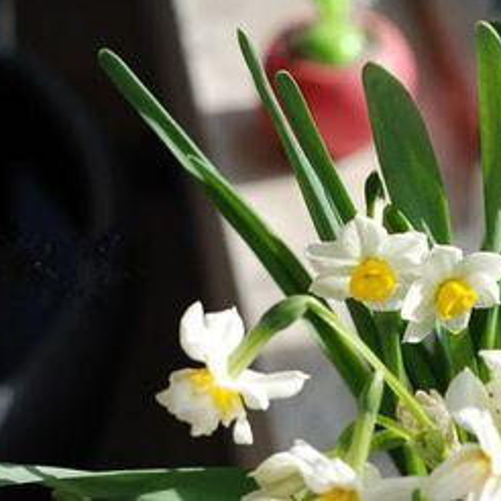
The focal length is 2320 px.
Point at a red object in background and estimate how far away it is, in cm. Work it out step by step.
Location: (343, 82)
Edges: (263, 117), (412, 51)
Size in pixels = √((412 − 263)² + (117 − 51)²) = 163 px
True size ≈ 9.2 cm
Depth = focal length × true size ÷ size in pixels = 2320 × 9.2 ÷ 163 = 130.9 cm
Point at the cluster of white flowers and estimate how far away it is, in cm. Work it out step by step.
Location: (406, 275)
Edges: (306, 255), (499, 296)
Size in pixels = √((499 − 306)² + (296 − 255)²) = 197 px
True size ≈ 5.1 cm
Depth = focal length × true size ÷ size in pixels = 2320 × 5.1 ÷ 197 = 60.1 cm
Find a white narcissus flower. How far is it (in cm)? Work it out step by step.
Location: (216, 377)
Edges: (184, 312), (251, 442)
Size in pixels = √((251 − 184)² + (442 − 312)²) = 146 px
True size ≈ 3.7 cm
Depth = focal length × true size ÷ size in pixels = 2320 × 3.7 ÷ 146 = 58.8 cm
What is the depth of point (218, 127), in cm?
135.8
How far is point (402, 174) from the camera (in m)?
0.671
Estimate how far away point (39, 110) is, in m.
1.614
